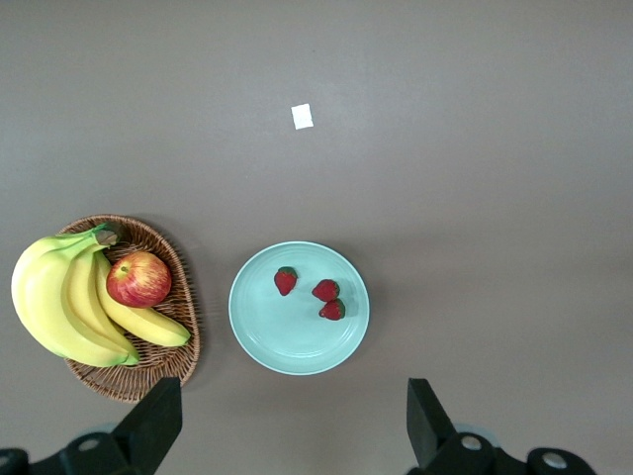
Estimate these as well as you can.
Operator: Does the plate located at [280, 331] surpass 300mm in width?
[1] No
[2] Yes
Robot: [1]
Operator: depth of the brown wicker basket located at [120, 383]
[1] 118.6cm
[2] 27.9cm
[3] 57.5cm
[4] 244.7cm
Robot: [3]
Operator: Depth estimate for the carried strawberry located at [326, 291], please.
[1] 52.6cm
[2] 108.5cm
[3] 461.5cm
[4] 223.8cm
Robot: [1]
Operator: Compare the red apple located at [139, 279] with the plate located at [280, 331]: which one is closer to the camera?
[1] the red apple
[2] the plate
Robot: [1]
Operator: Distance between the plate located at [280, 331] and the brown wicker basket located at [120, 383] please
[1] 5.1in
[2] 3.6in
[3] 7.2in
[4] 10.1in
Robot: [4]
